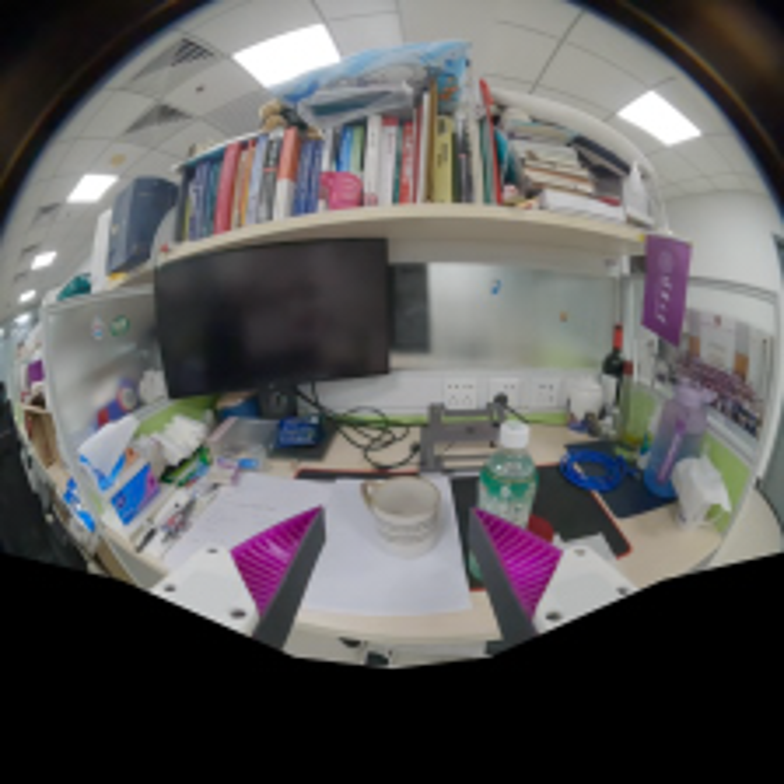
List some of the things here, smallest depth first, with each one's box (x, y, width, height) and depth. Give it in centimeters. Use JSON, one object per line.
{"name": "green plastic bottle", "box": [469, 420, 70, 158], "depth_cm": 26.3}
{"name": "white paper sheet", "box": [301, 476, 168, 140], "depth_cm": 34.5}
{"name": "black desk mat", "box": [567, 441, 105, 77], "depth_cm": 41.1}
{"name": "white ceramic mug", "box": [360, 476, 81, 80], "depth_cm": 43.2}
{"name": "book", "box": [364, 116, 18, 90], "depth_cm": 44.0}
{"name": "book", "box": [273, 126, 28, 94], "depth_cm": 44.5}
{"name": "book", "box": [378, 116, 21, 90], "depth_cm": 44.8}
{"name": "book", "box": [399, 122, 17, 81], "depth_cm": 44.8}
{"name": "book", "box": [434, 116, 21, 87], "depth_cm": 46.3}
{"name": "book", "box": [259, 130, 25, 94], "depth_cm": 46.9}
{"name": "white paper sheet", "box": [164, 472, 168, 98], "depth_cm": 48.6}
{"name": "blue cable coil", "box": [560, 452, 74, 42], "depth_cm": 49.6}
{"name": "book", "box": [214, 144, 28, 90], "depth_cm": 51.4}
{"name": "black computer monitor", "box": [154, 238, 238, 161], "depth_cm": 59.1}

